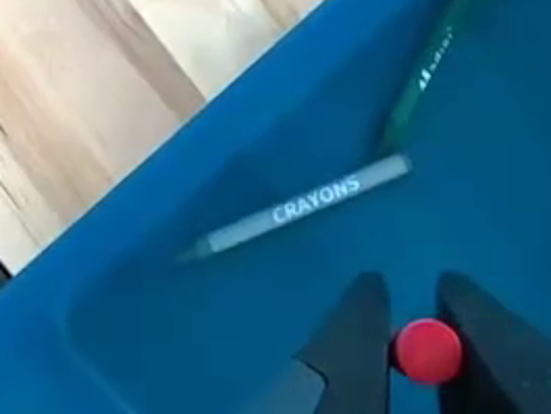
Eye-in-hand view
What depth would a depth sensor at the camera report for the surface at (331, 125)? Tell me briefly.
Depth: 23.9 cm.
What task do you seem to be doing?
Probably moving small items into or out of a bin.
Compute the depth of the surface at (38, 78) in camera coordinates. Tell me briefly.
Close to 24.6 cm.
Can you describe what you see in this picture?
A gripper holds something with a round red end over a blue bin containing a pale grey crayon and a dark green pencil-like stick, with a light wooden surface in the corner.
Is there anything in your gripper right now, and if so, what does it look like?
Yes, I'm holding a small object with a round red end between my fingers.
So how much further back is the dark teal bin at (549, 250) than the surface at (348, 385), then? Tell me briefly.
Around 17.2 cm deeper.
